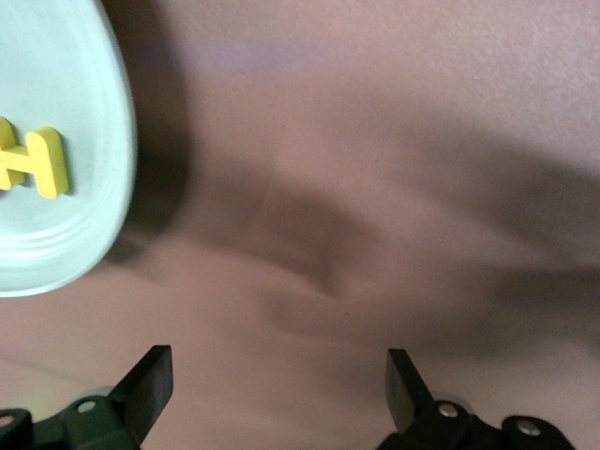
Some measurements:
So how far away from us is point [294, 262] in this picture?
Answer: 18.3 centimetres.
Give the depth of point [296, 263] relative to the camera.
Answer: 18.3 centimetres.
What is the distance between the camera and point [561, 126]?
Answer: 13.8 centimetres.
